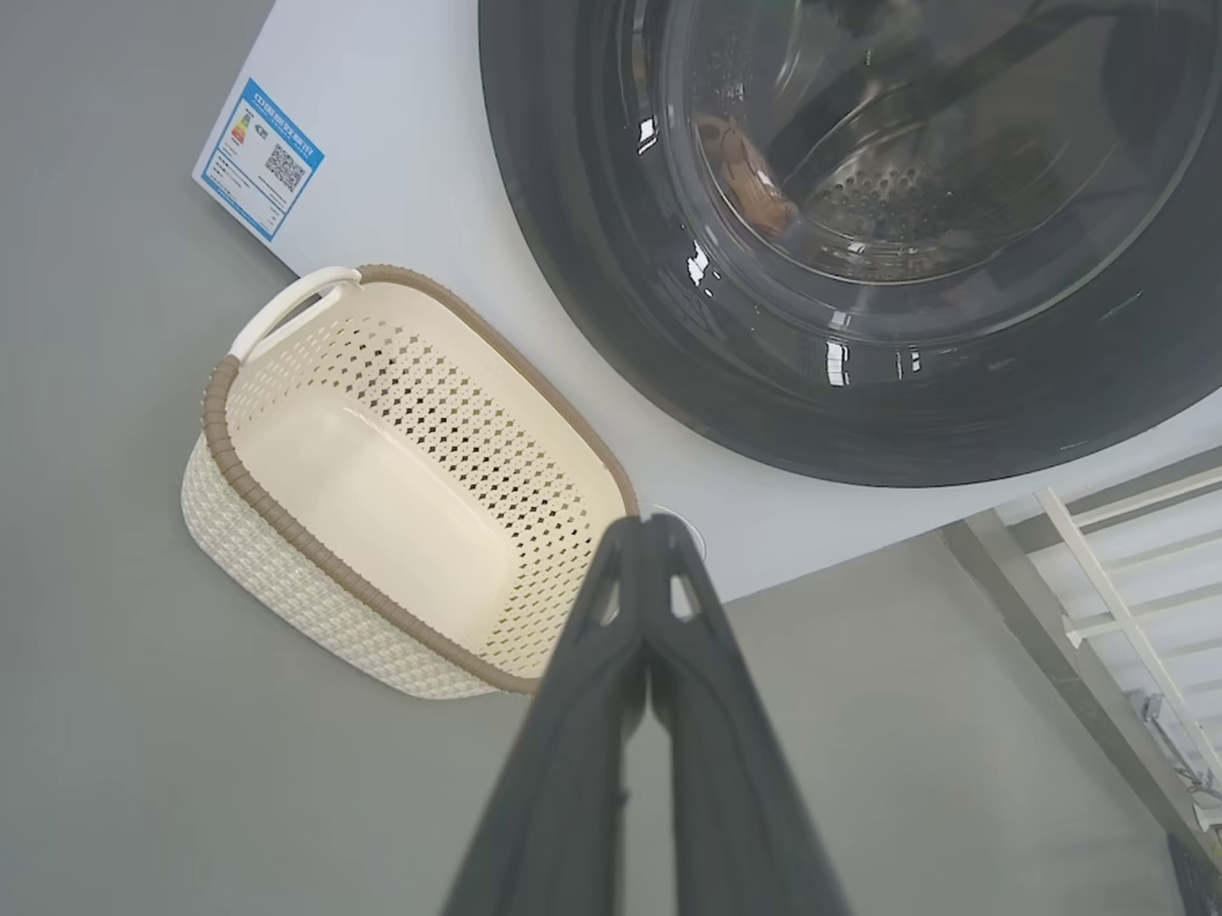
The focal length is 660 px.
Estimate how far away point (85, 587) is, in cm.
35.2
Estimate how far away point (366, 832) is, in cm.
39.9
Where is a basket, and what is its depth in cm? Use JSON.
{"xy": [409, 491], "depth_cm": 53.6}
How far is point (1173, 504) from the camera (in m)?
1.400
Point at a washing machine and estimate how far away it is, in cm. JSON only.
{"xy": [938, 221], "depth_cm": 40.3}
